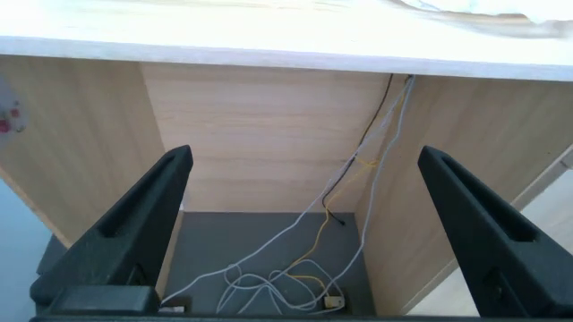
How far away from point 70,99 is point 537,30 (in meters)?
0.674

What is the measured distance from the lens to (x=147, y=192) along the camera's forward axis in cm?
10.0

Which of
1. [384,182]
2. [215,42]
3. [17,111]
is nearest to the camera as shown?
[215,42]

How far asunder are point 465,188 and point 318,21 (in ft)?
0.863

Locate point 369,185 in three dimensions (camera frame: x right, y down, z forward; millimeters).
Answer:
(310, 74, 1093)

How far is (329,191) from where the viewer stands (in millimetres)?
1152

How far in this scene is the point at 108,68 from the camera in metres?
0.610

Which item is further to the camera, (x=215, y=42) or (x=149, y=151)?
(x=149, y=151)

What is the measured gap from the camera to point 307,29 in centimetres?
30.1

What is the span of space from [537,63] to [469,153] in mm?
307

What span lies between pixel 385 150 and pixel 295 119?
0.317 metres

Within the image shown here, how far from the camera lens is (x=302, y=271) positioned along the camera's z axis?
1.086 metres

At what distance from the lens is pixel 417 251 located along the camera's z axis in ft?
2.545

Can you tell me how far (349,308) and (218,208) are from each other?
2.045 feet

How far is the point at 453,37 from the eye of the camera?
32.2 centimetres

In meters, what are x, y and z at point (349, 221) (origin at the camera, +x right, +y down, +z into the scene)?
(0.264, 0.230, 1.215)

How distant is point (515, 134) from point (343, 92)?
1.433 feet

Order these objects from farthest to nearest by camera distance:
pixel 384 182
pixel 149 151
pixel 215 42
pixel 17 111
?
pixel 384 182 → pixel 149 151 → pixel 17 111 → pixel 215 42

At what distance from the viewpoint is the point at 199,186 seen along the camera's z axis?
1099 millimetres

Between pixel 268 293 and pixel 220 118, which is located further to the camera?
pixel 268 293

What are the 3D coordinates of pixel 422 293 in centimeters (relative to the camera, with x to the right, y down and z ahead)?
(35.2, 33.1, 75.6)

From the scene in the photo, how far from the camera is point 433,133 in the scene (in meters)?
0.710

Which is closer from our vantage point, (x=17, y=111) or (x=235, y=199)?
(x=17, y=111)
